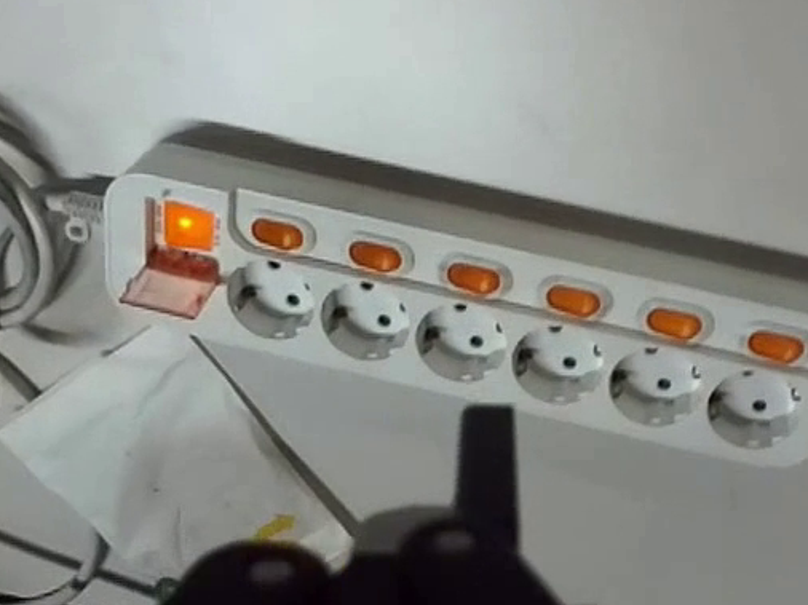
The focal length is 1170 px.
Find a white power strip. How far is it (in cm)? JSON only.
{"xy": [339, 262], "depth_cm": 49.2}
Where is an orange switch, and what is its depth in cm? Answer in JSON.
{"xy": [780, 347], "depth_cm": 47.4}
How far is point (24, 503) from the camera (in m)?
0.64
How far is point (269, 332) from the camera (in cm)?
51.5
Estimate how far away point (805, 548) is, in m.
0.57
